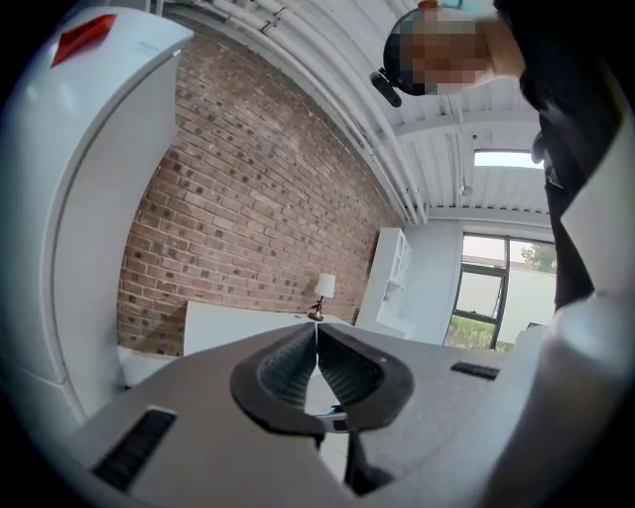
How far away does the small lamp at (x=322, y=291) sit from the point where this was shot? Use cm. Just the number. 114.4
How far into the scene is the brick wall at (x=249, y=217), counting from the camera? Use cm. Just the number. 83.8
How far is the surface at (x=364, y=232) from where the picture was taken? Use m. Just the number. 1.735
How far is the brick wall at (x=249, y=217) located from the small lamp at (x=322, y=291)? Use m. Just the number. 0.749
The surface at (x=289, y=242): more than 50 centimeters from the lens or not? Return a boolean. True
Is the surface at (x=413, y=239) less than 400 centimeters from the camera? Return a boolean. True
